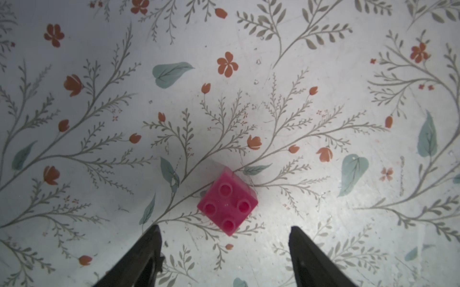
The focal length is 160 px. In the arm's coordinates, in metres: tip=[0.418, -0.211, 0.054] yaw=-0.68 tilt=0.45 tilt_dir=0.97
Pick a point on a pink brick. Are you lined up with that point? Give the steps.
Pink brick: at (227, 206)
Spot straight below the gripper: (231, 222)
Gap right in the image ≈ -0.003 m
Gap up in the image ≈ 0.010 m
Image right, in the arm's axes = (cos(yaw), sin(yaw)) = (cos(-0.68), sin(-0.68)) = (0.778, -0.629)
Image up, in the arm's axes = (-sin(yaw), cos(yaw)) = (0.629, 0.778)
Move = gap right × image right + gap up × image up = -0.003 × (0.778, -0.629) + 0.010 × (0.629, 0.778) = (0.004, 0.010) m
New position = tip + move = (0.418, -0.211) + (0.004, 0.010) = (0.422, -0.201) m
Length of the move = √(0.004² + 0.010²) = 0.011 m
Lined up (within 0.02 m)? 0.011 < 0.02, so yes
